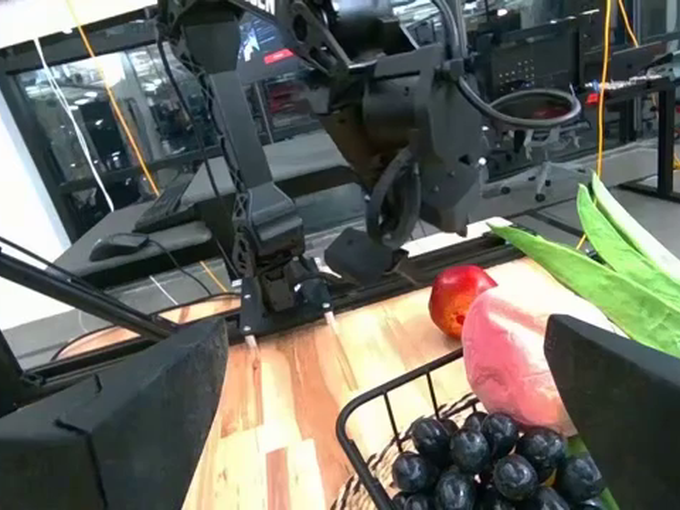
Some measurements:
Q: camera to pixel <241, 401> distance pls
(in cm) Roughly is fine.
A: 48 centimetres.
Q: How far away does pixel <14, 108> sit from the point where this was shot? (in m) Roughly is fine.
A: 3.13 metres.
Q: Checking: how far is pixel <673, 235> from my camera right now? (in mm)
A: 2304 millimetres.
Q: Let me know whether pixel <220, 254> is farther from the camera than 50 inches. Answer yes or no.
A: No.
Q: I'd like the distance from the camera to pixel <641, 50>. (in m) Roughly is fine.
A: 2.31 metres.
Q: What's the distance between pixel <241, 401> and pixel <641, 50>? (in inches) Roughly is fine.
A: 108 inches.
